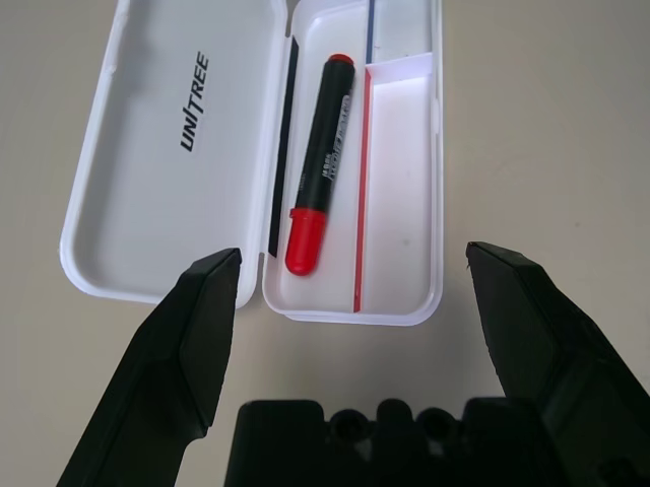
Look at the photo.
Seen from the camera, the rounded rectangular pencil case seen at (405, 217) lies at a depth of 20 centimetres.
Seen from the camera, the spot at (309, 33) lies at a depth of 25 centimetres.
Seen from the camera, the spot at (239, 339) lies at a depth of 21 centimetres.
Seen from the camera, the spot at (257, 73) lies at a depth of 23 centimetres.
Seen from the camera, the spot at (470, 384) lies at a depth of 18 centimetres.
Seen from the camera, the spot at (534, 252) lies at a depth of 18 centimetres.
